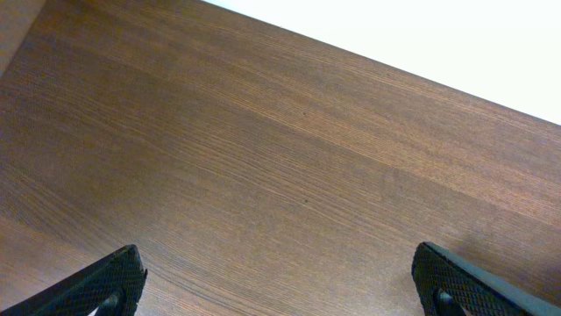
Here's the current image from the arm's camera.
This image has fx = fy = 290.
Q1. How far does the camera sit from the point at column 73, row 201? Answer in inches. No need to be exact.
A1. roughly 16 inches

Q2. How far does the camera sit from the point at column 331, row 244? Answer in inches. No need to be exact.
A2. roughly 15 inches

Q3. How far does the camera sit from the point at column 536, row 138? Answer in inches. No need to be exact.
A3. roughly 16 inches

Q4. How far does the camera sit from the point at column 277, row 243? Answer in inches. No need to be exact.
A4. roughly 16 inches

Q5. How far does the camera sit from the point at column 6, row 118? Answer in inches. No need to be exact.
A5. roughly 17 inches

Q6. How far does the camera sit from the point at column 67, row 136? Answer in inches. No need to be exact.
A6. roughly 17 inches

